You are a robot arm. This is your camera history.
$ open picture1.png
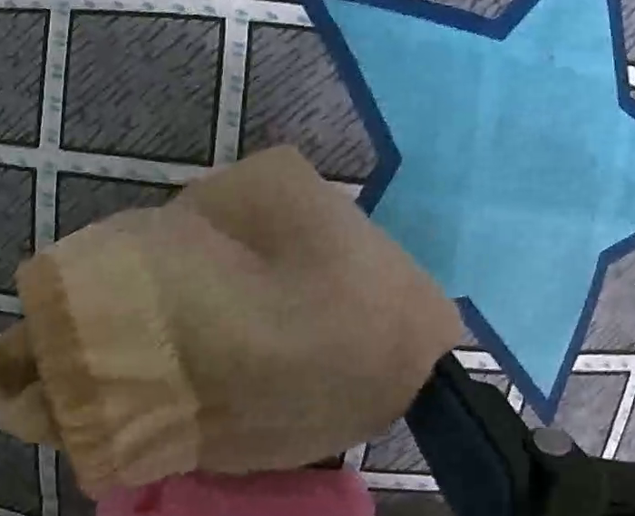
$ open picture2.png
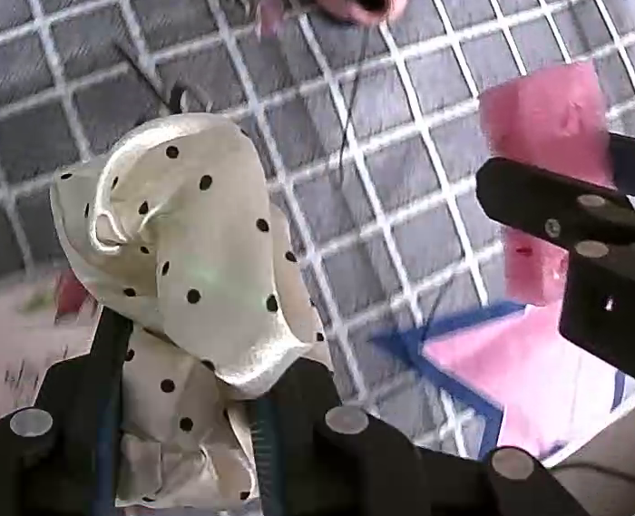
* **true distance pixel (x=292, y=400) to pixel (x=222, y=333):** 17 millimetres
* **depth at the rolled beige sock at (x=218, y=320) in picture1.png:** 85 millimetres
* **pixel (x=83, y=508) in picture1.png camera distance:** 146 millimetres
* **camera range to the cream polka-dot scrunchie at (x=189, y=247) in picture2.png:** 91 millimetres
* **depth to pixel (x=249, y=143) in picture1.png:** 122 millimetres
